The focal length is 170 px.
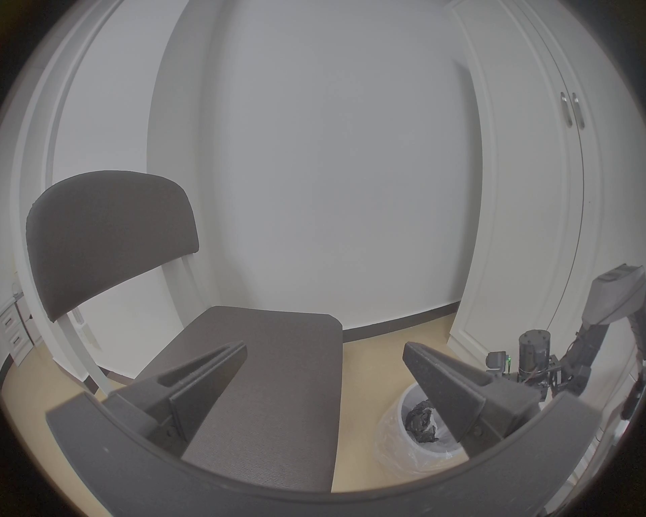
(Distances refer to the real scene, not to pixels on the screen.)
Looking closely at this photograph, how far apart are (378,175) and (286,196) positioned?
0.37 m

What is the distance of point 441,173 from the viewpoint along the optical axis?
2.187 ft

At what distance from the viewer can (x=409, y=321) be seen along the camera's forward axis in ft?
3.00

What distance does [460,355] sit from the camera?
0.65 meters

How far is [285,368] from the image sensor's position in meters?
0.26

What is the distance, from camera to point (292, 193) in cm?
60.1

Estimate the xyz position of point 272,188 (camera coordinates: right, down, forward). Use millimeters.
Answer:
(-183, -253, 582)

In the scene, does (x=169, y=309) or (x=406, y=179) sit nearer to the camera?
(x=169, y=309)

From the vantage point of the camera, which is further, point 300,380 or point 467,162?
point 467,162

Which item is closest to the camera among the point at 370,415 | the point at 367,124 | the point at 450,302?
the point at 370,415

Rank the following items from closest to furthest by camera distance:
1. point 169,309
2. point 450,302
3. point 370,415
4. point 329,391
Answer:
1. point 329,391
2. point 169,309
3. point 370,415
4. point 450,302

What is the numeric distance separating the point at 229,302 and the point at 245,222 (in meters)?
0.36

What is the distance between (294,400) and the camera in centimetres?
21.0

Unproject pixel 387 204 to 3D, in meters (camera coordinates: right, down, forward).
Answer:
(0.266, -0.227, 0.676)

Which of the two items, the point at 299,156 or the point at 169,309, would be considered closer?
the point at 169,309

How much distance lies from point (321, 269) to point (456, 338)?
0.75 meters

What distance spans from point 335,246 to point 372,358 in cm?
56.6

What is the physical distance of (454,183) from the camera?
69.5 cm

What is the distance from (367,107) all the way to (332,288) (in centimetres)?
76.3

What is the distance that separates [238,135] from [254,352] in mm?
672

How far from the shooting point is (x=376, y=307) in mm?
833

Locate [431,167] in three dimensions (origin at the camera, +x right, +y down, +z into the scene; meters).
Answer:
(0.491, -0.417, 0.651)

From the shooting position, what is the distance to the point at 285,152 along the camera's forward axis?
55.0 cm
